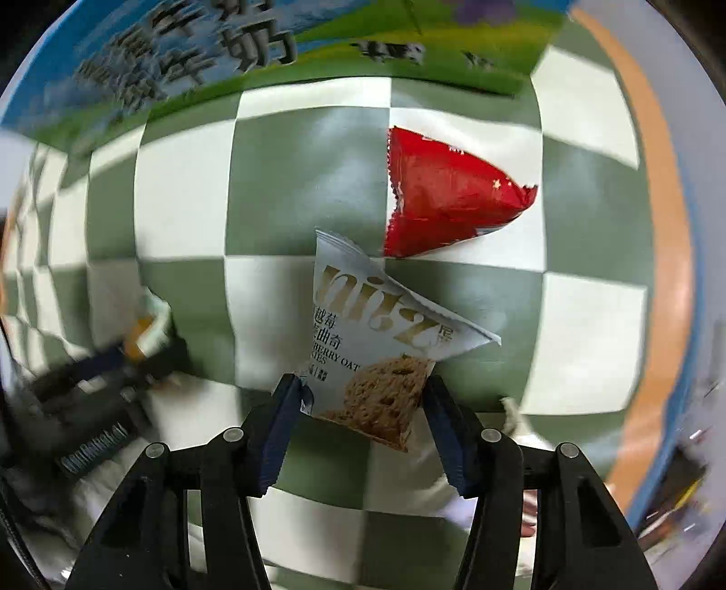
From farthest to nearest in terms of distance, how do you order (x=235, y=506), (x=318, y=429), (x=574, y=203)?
(x=318, y=429) > (x=574, y=203) > (x=235, y=506)

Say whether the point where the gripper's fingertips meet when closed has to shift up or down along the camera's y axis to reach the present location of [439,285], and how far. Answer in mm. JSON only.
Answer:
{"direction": "up", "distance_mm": 45}

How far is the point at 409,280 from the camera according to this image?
11.3 cm

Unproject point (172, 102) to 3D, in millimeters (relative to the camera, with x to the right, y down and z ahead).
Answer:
(-112, -121, 103)

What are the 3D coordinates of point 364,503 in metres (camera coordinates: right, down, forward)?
(0.002, 0.114, 0.134)

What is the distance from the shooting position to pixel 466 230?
0.324 feet

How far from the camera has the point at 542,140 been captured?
0.10 metres

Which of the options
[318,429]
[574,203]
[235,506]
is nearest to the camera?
[235,506]

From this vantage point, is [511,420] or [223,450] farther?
[511,420]

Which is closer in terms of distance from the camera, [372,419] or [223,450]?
[223,450]

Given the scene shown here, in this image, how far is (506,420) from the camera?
112mm

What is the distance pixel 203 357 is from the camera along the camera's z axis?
0.435 ft

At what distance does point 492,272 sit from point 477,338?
28 mm

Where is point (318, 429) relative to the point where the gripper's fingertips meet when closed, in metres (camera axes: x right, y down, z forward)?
(-0.023, 0.026, 0.004)

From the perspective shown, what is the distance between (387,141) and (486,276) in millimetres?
71

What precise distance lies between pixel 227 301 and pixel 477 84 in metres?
0.16

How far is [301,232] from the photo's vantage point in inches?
4.48

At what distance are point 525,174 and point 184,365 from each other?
20.1 cm

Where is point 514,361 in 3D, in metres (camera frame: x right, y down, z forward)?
(0.068, 0.024, 0.110)

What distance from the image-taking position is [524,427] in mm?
106

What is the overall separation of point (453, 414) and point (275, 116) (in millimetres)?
147

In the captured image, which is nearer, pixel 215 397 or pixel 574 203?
pixel 574 203

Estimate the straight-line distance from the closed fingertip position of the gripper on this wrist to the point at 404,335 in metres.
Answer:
0.04

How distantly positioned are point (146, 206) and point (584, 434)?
281 millimetres

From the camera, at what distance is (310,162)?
10.9 cm

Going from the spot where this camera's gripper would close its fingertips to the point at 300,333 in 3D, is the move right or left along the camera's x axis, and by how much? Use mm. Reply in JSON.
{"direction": "left", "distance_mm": 28}

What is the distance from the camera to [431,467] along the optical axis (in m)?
0.12
